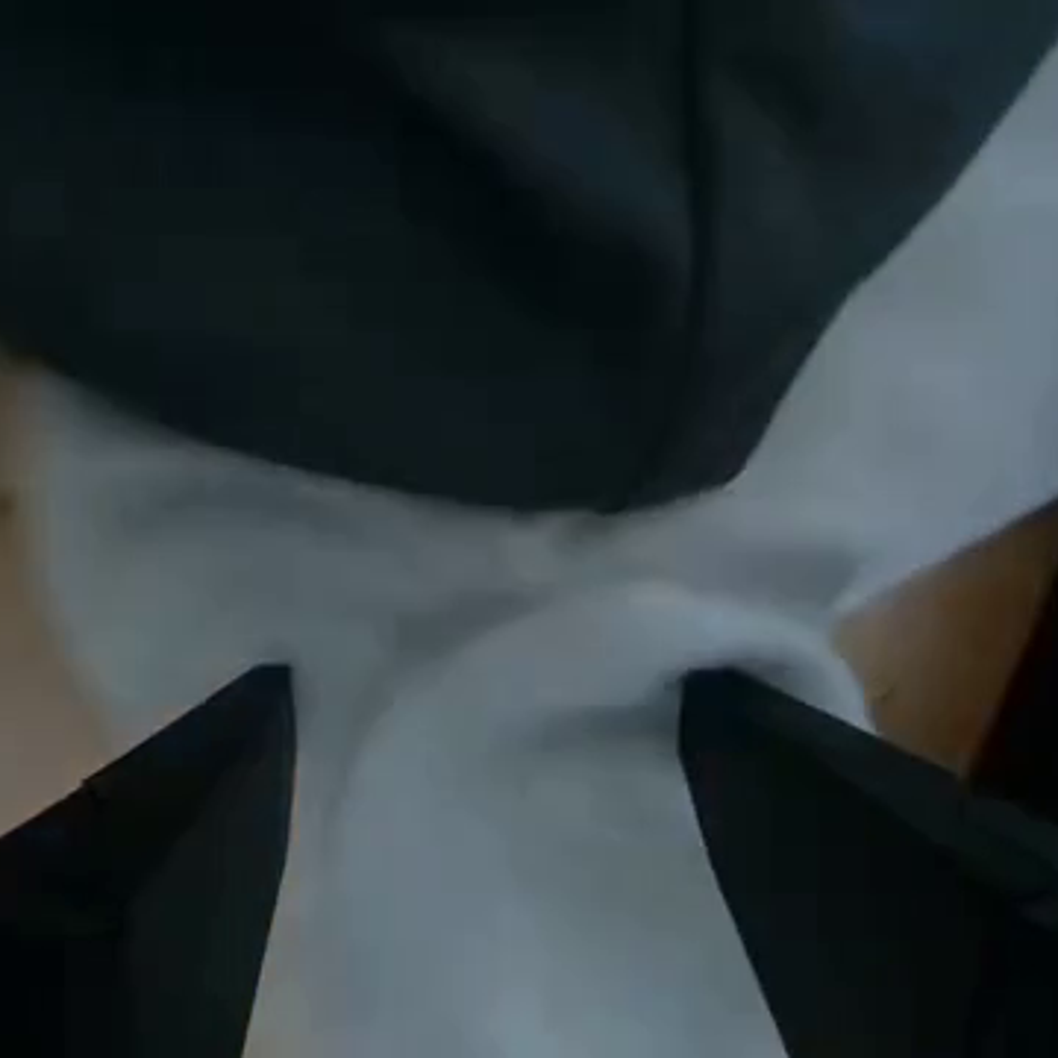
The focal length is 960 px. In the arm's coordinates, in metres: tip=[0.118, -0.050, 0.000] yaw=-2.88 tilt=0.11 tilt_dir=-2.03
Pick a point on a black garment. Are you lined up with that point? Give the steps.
Black garment: pixel (395, 204)
Going straight down, the gripper lands at: (491, 685)
Offset right in the image ≈ -0.011 m
Offset up in the image ≈ 0.054 m
Image right, in the arm's axes = (cos(yaw), sin(yaw)) = (cos(-2.88), sin(-2.88)) = (-0.966, -0.259)
Image up, in the arm's axes = (-sin(yaw), cos(yaw)) = (0.259, -0.966)
Move = offset right * image right + offset up * image up = -0.011 * (-0.966, -0.259) + 0.054 * (0.259, -0.966) = (0.025, -0.049) m
Goal = tip + move = (0.118, -0.050) + (0.025, -0.049) = (0.143, -0.099) m
Length of the move = sqrt(0.025^2 + (-0.049)^2) = 0.055 m
Lined up (within 0.02 m)? 0.055 >= 0.02, so no
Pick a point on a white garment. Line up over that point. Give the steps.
White garment: pixel (542, 733)
Going straight down, the gripper lands at: (491, 685)
Offset right in the image ≈ 0.006 m
Offset up in the image ≈ -0.006 m
Image right, in the arm's axes = (cos(yaw), sin(yaw)) = (cos(-2.88), sin(-2.88)) = (-0.966, -0.259)
Image up, in the arm's axes = (-sin(yaw), cos(yaw)) = (0.259, -0.966)
Move = offset right * image right + offset up * image up = 0.006 * (-0.966, -0.259) + (-0.006) * (0.259, -0.966) = (-0.007, 0.004) m
Goal = tip + move = (0.118, -0.050) + (-0.007, 0.004) = (0.111, -0.046) m
Length of the move = sqrt((-0.007)^2 + 0.004^2) = 0.008 m
Lined up before the move (within 0.02 m)? 0.008 < 0.02, so yes
